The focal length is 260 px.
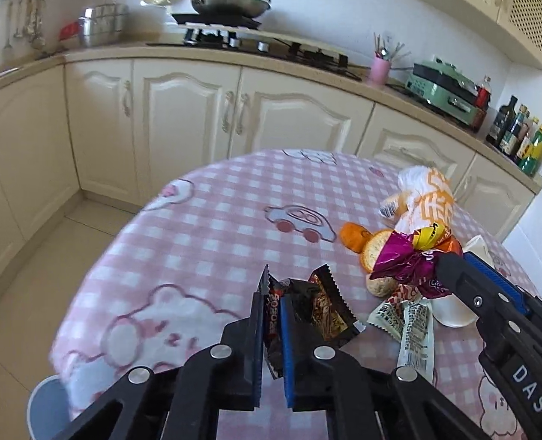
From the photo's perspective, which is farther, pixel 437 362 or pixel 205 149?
pixel 205 149

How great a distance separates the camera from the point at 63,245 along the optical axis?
92.6cm

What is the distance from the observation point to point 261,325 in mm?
90

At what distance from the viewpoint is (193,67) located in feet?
2.32

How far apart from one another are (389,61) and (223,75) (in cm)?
72.8

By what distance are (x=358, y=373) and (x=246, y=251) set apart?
0.492ft

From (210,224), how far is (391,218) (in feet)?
0.60

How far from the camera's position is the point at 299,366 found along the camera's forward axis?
0.231ft

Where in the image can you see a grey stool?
(48,411)

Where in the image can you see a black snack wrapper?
(313,312)

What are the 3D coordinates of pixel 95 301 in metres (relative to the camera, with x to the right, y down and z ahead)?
(-0.116, 0.053, 0.141)

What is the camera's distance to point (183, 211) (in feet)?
0.74

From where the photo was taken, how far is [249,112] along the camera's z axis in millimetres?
781

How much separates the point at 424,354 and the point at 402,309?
0.138 ft

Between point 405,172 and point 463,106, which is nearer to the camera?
point 405,172

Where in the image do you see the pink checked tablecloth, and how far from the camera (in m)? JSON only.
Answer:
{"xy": [202, 257], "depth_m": 0.192}

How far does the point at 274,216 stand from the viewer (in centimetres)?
24.7

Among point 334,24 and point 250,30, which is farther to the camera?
point 334,24

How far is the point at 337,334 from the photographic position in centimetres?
15.1

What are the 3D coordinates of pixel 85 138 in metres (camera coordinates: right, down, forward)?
(-0.821, -0.375, 0.930)
